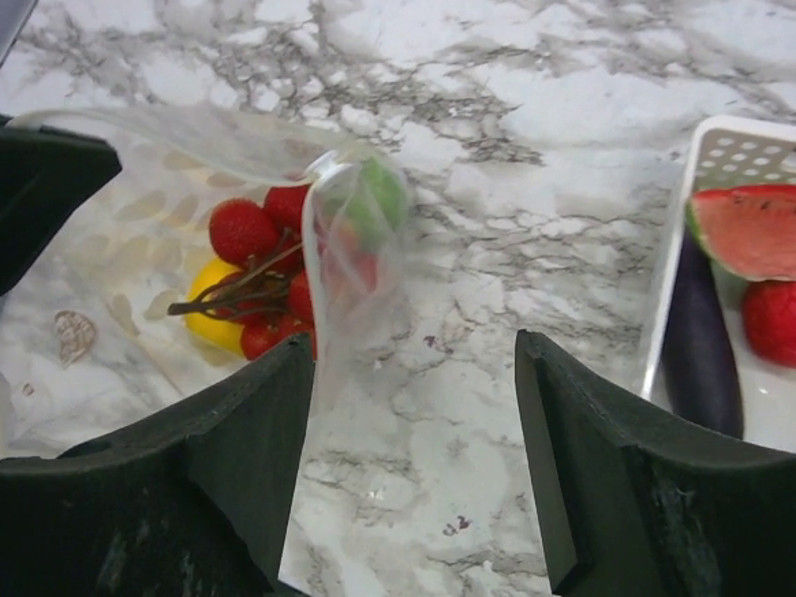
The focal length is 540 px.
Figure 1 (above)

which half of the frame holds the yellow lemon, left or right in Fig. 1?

left

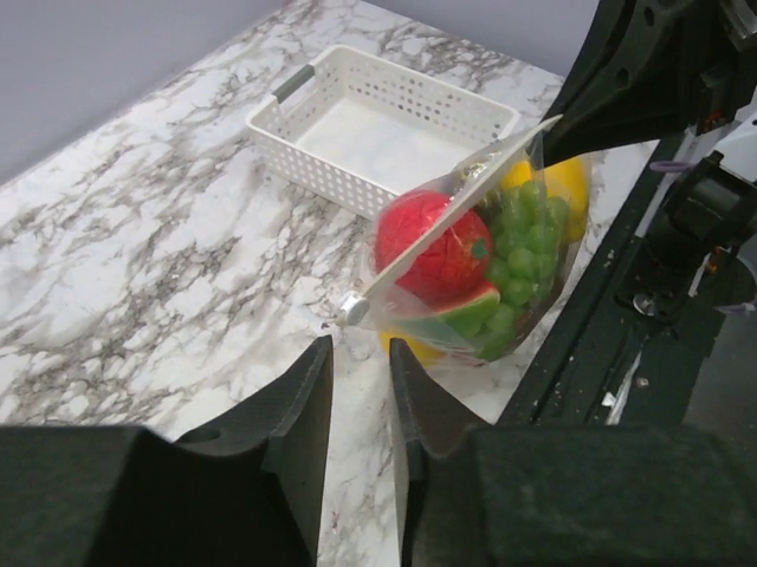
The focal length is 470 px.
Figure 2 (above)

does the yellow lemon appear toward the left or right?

right

